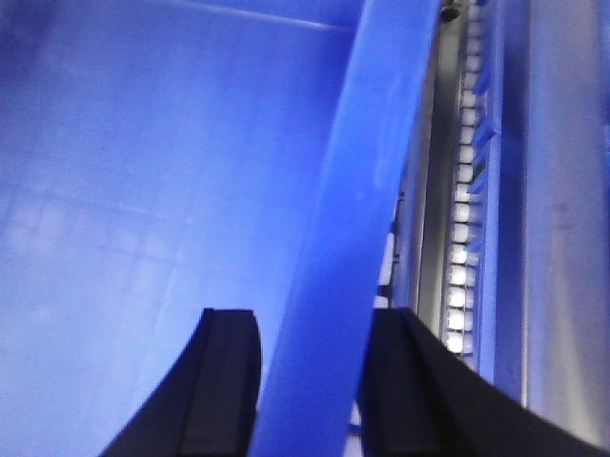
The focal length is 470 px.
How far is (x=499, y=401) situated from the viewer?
76mm

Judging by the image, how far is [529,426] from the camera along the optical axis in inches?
2.73

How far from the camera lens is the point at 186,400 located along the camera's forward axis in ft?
0.258

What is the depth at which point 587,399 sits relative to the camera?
0.183 m

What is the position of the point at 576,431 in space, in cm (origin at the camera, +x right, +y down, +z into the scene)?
(10.3, 8.3, 17.9)

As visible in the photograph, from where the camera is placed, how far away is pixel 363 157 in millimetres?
114

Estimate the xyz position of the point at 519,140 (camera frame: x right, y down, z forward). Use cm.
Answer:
(11.0, -3.7, 24.1)

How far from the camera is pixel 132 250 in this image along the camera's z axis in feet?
0.822

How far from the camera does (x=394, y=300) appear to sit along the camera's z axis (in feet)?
1.042

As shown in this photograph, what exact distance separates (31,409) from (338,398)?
9.22 inches

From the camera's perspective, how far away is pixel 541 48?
0.805 feet

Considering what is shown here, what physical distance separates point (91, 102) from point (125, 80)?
2.4 centimetres

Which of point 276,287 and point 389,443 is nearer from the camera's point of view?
point 389,443

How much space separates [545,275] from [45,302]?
0.249 m

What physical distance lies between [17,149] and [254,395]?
27.3 centimetres

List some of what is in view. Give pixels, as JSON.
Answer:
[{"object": "blurred perforated metal strip", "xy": [462, 239]}]

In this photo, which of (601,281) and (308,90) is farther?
(308,90)

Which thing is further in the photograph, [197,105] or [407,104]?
[197,105]
